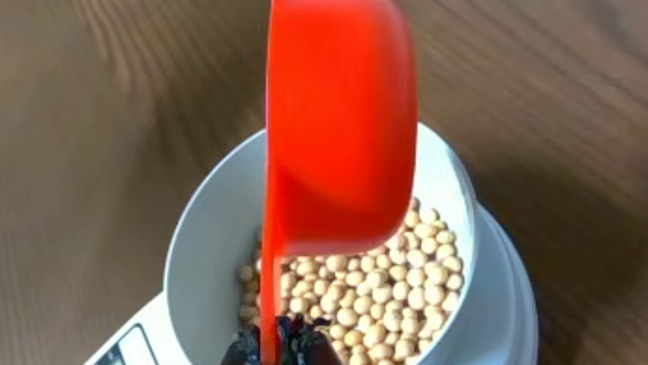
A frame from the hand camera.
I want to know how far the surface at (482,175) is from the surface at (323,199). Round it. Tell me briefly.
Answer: About 9 inches, straight-line.
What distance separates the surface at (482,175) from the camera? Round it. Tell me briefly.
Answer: It's roughly 12 inches from the lens.
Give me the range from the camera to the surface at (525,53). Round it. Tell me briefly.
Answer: 13 inches.
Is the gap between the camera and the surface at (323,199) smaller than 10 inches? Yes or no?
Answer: Yes.
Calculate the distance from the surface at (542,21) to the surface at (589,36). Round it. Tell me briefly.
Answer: They're about 1 inch apart.
